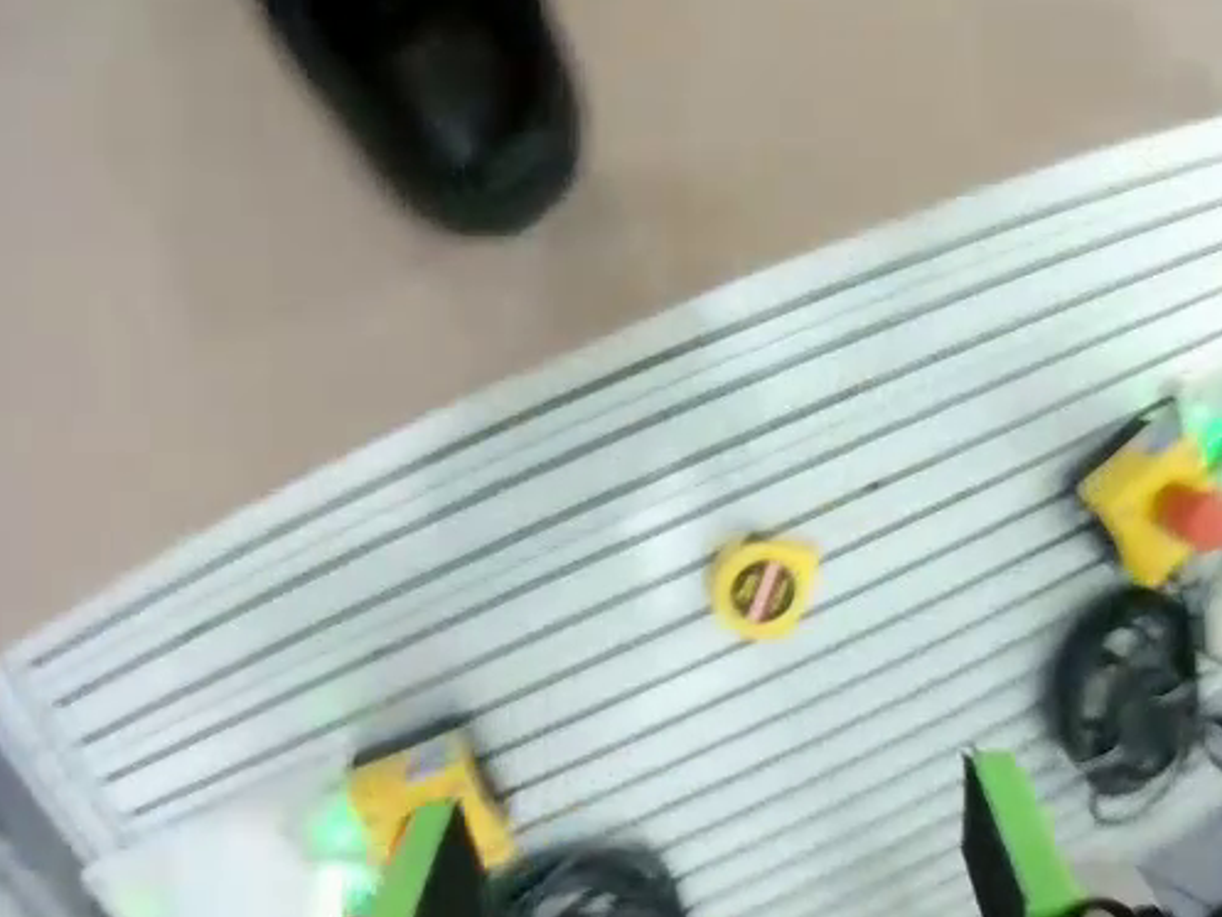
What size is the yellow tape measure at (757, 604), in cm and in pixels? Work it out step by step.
Real size ≈ 5.8 cm
Opposite edges: (751, 639), (770, 542)
Size in the image = √((770 − 751)² + (639 − 542)²) = 99 px
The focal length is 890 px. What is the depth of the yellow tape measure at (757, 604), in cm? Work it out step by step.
Distance = focal length × real size ÷ size in the image = 890 × 5.8 ÷ 99 = 52.1 cm
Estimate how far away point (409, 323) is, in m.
0.32
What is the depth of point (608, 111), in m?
0.31
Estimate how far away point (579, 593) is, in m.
0.52
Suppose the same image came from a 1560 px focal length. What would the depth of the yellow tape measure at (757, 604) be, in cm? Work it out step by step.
Distance = focal length × real size ÷ size in the image = 1560 × 5.8 ÷ 99 = 91.4 cm
